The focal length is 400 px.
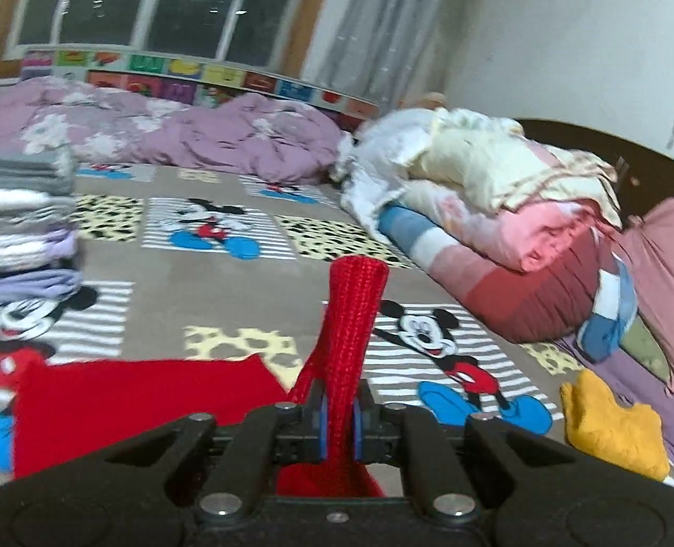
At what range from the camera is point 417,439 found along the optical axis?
0.275 feet

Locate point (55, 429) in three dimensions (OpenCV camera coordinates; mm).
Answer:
(-245, 131, 257)

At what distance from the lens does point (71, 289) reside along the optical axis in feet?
1.419

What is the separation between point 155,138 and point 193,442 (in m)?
1.389

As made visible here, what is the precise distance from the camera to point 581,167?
78.9 cm

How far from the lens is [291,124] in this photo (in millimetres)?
1463

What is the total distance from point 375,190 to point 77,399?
987 mm

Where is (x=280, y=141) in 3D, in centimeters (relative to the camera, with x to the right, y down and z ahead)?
(-21.2, -49.8, 141.5)

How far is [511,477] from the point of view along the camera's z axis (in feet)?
0.204

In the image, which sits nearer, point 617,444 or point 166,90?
point 617,444

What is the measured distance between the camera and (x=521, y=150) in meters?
0.773

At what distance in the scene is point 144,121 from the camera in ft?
4.082

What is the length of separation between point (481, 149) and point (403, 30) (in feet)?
3.954

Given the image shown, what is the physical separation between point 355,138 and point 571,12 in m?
1.102

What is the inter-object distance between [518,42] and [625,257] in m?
1.196

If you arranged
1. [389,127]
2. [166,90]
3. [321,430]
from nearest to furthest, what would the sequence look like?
[321,430], [389,127], [166,90]

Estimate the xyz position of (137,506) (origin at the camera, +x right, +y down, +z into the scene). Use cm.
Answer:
(-3.4, 3.9, 5.2)

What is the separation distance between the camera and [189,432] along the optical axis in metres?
0.083

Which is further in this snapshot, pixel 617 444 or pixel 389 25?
pixel 389 25

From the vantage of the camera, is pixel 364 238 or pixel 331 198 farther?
pixel 331 198

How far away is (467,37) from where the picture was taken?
66.04 inches

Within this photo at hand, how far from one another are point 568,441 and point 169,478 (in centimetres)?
55.2

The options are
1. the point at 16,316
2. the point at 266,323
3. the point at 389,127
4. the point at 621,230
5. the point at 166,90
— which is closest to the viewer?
the point at 16,316
